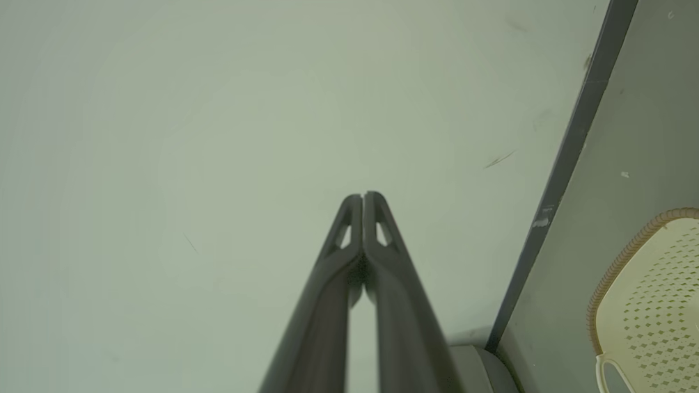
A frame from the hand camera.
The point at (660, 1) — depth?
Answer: 424 millimeters from the camera.
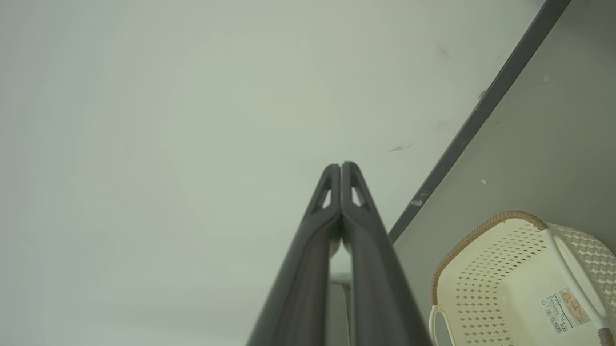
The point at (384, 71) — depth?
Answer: 550 millimeters from the camera.
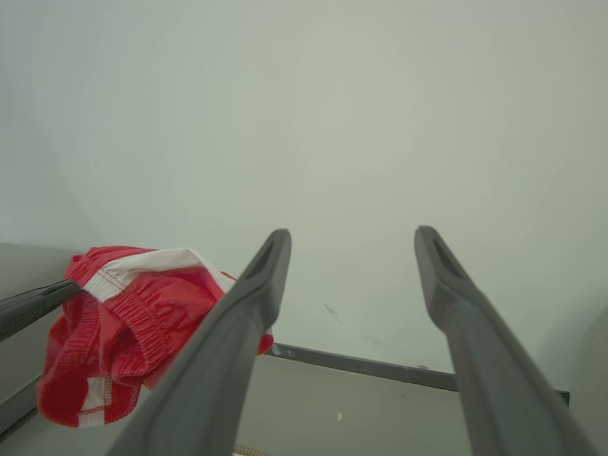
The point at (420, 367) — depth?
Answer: 634 millimeters from the camera.
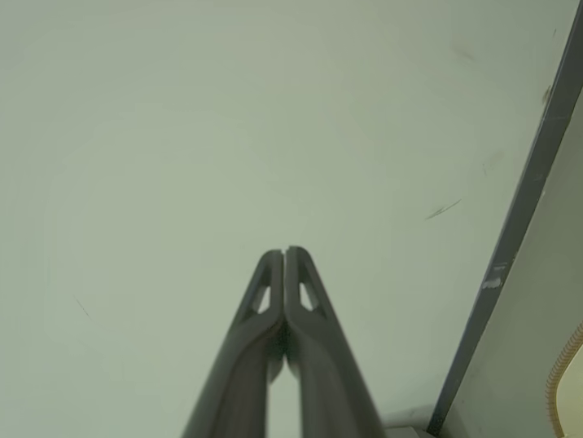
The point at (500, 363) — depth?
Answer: 790 millimeters from the camera.
